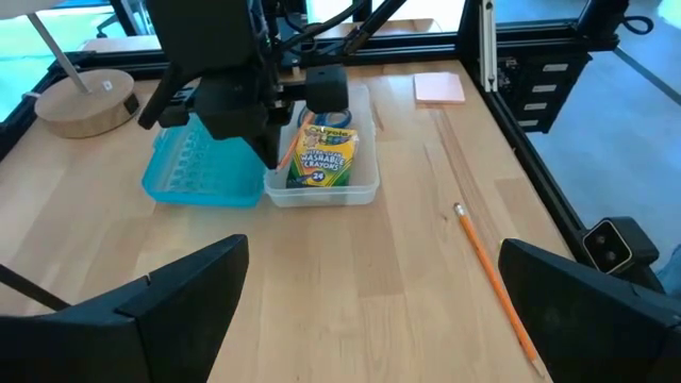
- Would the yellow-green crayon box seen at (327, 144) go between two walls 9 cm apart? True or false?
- true
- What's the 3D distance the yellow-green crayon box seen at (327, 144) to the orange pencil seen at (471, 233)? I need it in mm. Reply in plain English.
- Straight-line distance, the yellow-green crayon box seen at (327, 144) to the orange pencil seen at (471, 233): 200 mm.
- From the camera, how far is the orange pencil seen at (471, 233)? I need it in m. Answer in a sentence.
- The distance from the camera to the orange pencil seen at (471, 233) is 0.380 m.
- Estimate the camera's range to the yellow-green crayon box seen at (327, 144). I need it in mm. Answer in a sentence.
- Along the camera's viewing axis, the yellow-green crayon box seen at (327, 144) is 429 mm out.
